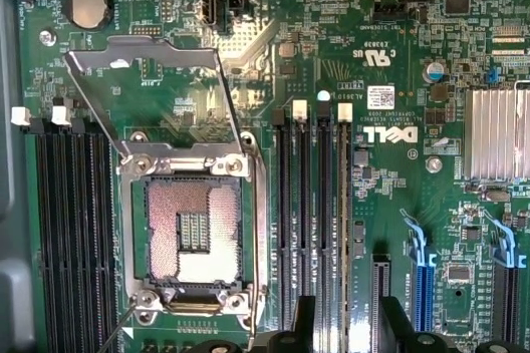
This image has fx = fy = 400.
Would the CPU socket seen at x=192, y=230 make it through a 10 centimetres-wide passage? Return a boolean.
true

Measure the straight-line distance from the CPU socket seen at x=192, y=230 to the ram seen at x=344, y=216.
About 7.9 centimetres.

